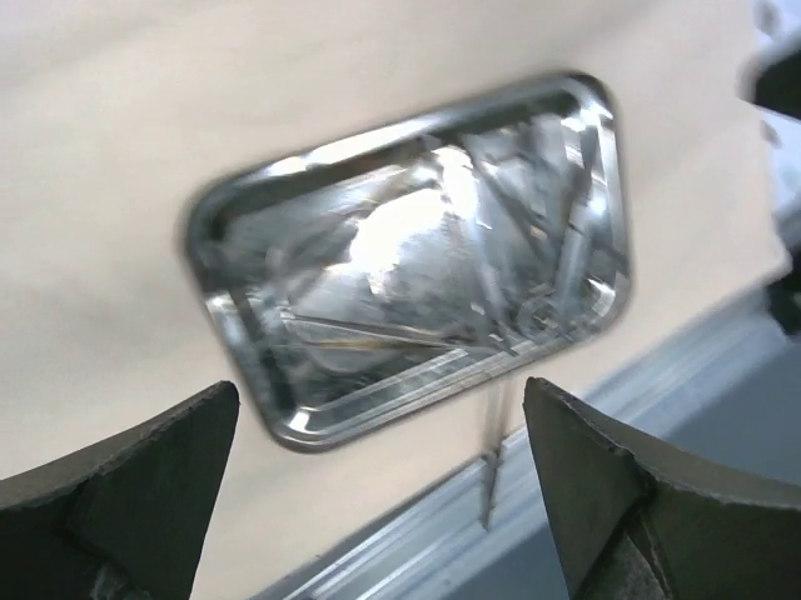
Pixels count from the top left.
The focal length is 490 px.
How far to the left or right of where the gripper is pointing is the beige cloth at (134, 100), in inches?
4.5 left
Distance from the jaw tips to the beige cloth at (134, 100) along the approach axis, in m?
0.134
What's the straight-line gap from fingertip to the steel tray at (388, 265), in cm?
13.6
